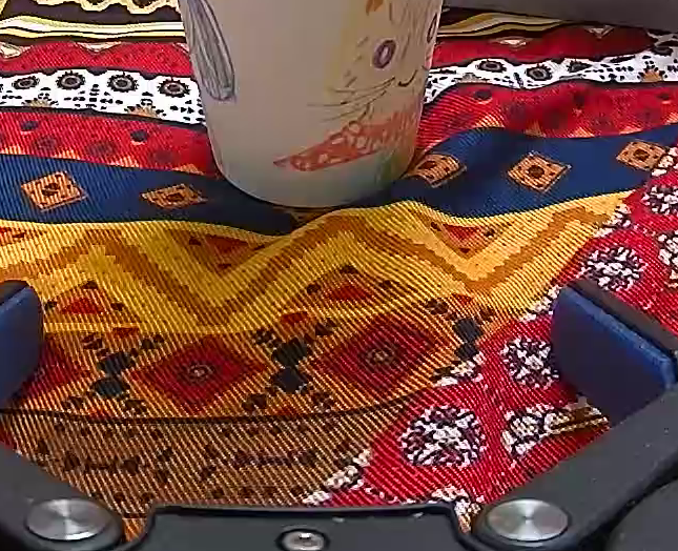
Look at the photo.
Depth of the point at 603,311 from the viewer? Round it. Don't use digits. thirteen centimetres
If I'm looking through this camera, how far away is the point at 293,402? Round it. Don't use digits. fifteen centimetres
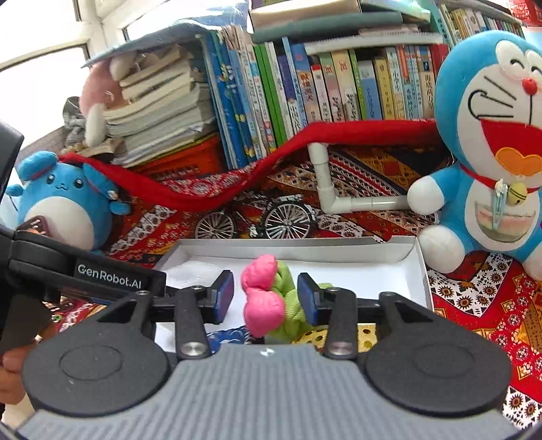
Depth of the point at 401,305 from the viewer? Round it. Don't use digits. eight centimetres
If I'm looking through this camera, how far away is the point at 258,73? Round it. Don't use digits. thirty-one centimetres
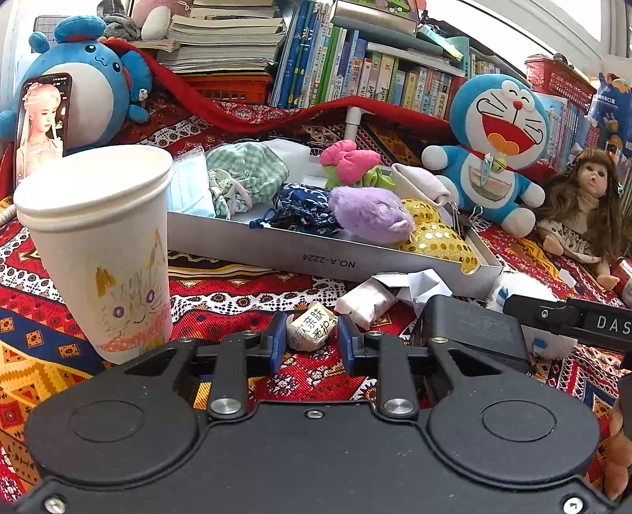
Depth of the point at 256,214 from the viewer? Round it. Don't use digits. twenty-eight centimetres
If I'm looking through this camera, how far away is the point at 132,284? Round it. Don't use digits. ten centimetres
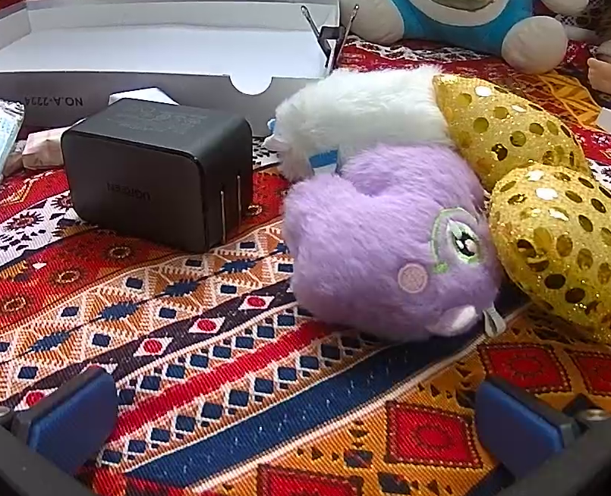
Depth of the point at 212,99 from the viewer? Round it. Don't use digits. twenty-seven centimetres
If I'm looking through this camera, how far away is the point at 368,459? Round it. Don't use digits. fourteen centimetres
